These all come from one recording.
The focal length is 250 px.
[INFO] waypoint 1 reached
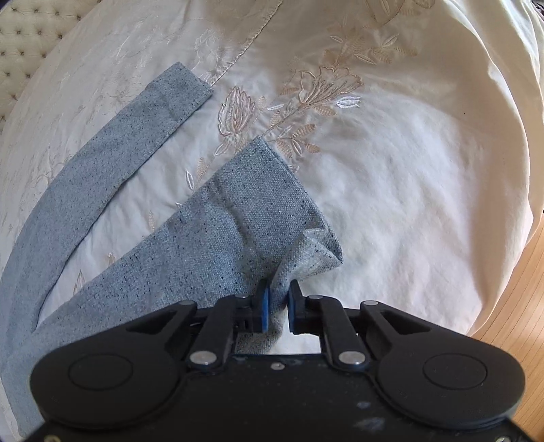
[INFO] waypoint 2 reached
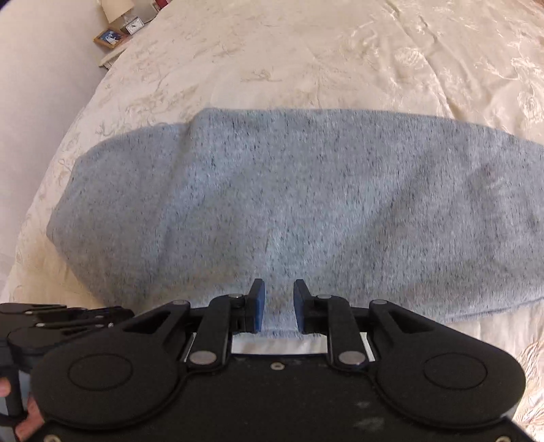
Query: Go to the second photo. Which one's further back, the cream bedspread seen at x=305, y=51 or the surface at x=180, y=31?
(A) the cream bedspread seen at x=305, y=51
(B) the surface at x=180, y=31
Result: (B) the surface at x=180, y=31
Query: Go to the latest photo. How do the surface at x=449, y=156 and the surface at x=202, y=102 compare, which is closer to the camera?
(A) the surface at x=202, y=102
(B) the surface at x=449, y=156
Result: (B) the surface at x=449, y=156
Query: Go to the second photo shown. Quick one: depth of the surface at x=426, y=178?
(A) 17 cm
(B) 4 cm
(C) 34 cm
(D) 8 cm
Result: (A) 17 cm
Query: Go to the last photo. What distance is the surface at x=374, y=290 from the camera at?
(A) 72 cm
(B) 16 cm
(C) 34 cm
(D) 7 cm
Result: (B) 16 cm
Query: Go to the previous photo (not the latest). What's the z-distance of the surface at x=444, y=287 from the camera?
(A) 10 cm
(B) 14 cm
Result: (B) 14 cm
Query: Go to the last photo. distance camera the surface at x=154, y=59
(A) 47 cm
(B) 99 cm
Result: (A) 47 cm
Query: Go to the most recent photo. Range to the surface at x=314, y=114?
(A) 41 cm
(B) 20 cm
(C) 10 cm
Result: (B) 20 cm
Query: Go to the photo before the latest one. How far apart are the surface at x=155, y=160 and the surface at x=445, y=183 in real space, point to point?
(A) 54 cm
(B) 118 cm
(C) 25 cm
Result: (C) 25 cm
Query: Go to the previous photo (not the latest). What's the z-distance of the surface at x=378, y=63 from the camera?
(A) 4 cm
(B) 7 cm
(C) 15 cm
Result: (C) 15 cm
